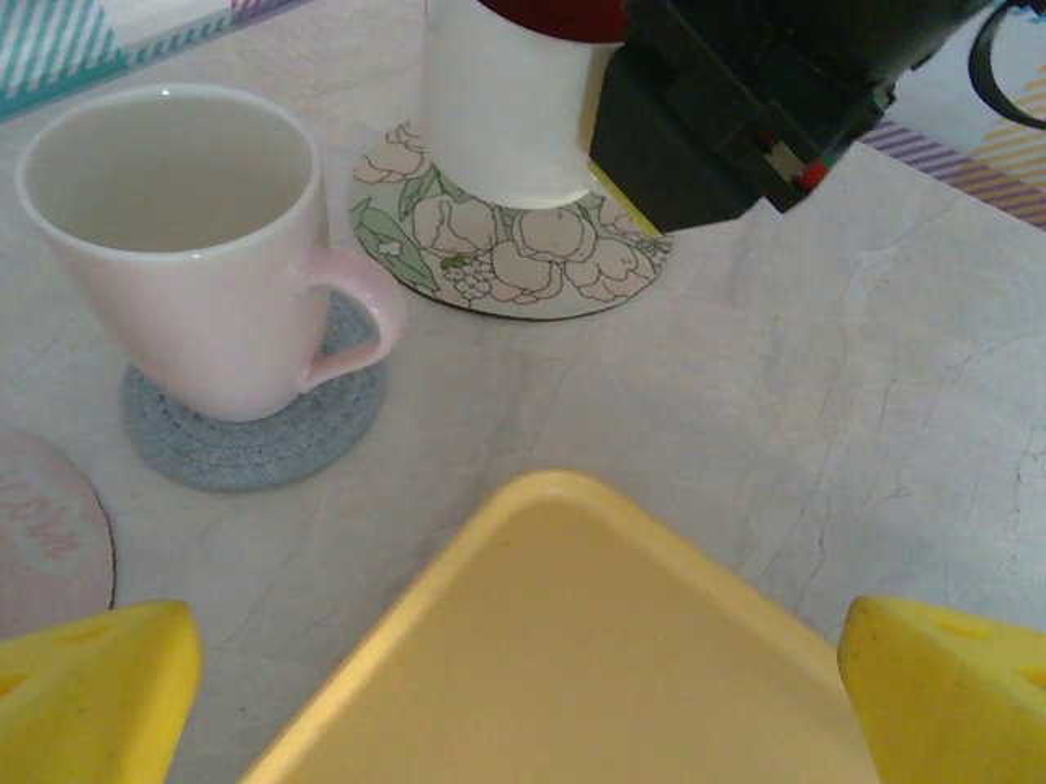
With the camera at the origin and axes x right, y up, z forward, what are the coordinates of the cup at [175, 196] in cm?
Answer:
(-11.7, 6.8, 22.0)
